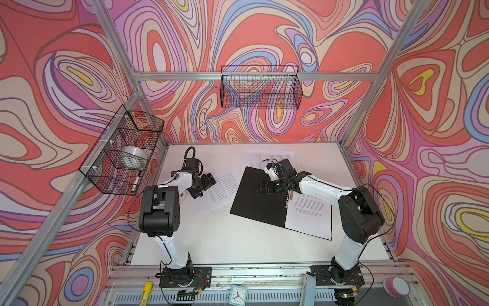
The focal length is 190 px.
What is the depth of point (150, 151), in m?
0.76
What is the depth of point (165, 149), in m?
1.24
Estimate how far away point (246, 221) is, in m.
0.90
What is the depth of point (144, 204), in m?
0.51
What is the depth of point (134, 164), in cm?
74.5
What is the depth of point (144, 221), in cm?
49.5
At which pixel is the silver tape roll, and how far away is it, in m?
(135, 156), 0.708 m
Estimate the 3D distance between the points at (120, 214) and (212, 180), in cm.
42.7
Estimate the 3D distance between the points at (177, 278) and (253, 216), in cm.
39.8
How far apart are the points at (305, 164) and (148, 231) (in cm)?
90.0
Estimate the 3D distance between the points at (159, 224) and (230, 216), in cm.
46.8
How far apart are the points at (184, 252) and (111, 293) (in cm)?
36.2
